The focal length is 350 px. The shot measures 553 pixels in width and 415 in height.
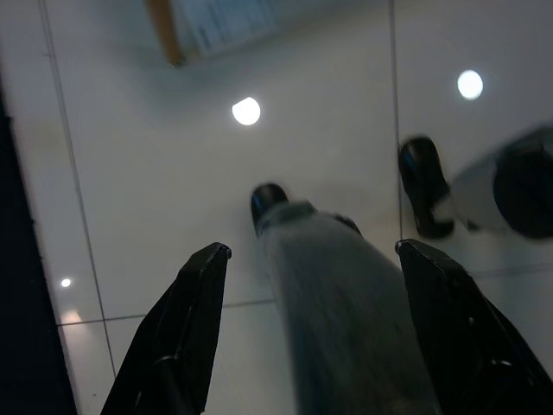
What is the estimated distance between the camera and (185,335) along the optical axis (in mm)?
74

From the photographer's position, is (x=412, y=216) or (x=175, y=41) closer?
(x=175, y=41)

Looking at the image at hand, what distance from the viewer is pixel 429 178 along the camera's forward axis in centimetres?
59.5

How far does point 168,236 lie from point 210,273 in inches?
21.27

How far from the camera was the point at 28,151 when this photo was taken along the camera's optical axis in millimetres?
571

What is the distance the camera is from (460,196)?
1.504ft

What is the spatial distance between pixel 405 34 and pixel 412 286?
0.616 metres

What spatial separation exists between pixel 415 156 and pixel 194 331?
1.938 feet

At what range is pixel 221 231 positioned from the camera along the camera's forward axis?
0.610 meters

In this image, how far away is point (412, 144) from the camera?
2.001 feet

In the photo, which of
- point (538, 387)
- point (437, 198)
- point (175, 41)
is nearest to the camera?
point (538, 387)

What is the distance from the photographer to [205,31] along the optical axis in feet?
1.832

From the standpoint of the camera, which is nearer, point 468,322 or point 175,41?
point 468,322

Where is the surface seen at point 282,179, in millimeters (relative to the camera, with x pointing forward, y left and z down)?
(611, -3, -46)

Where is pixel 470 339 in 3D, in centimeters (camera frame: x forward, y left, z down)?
(7.3, -3.9, 2.8)

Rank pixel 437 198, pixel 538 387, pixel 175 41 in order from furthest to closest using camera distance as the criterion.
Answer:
pixel 437 198 → pixel 175 41 → pixel 538 387

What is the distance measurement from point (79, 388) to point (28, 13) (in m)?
0.627

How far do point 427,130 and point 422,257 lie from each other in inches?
23.46

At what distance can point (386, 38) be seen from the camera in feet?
1.964

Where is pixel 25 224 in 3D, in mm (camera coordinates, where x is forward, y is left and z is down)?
(580, 423, 30)

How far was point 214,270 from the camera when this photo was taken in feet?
0.326

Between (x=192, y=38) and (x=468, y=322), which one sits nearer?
(x=468, y=322)

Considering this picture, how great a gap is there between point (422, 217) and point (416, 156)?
10.5cm
